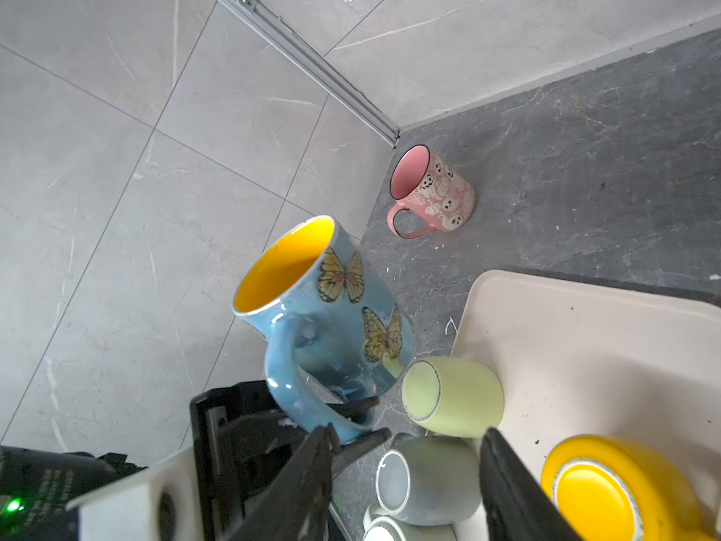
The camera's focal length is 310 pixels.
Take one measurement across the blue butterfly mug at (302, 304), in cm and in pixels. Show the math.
True span ≈ 12.9 cm
Opposite edges: (264, 254), (370, 396)
Span in the image = √((370 − 264)² + (396 − 254)²) = 177 px
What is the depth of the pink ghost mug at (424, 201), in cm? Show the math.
True span ≈ 12.9 cm
Opposite edges: (392, 174), (455, 228)
Span in the image = √((455 − 392)² + (228 − 174)²) = 83 px
Distance = focal length × true span / span in the image = 310 × 12.9 / 83 = 48.2 cm
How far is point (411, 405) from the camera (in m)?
0.33
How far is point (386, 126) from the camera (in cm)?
83.0
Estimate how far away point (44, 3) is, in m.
0.48
